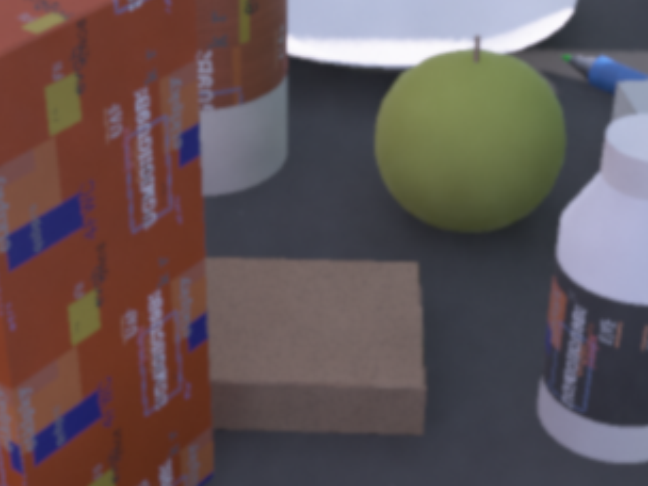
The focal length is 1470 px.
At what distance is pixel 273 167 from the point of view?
63.2 cm

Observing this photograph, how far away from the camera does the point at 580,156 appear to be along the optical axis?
64.9 centimetres

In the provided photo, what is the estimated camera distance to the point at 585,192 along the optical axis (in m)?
0.459

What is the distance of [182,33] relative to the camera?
381mm

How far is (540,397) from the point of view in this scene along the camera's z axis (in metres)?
0.498

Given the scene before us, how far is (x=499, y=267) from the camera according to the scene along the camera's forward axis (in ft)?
1.889

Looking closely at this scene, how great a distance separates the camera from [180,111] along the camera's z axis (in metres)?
0.392
